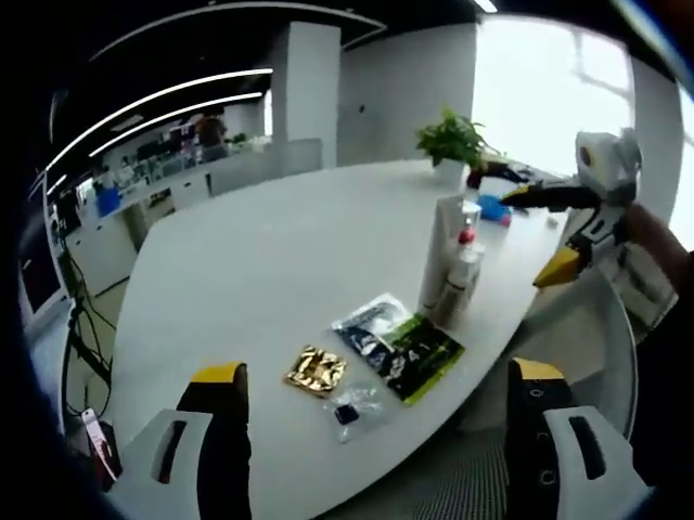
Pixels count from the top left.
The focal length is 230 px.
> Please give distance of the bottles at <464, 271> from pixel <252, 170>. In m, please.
1.254
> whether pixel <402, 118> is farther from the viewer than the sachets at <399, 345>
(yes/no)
yes
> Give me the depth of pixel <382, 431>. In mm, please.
200
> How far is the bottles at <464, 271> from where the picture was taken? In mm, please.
262
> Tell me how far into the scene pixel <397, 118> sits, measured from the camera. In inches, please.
95.2
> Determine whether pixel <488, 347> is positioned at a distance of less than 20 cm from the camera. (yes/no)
no
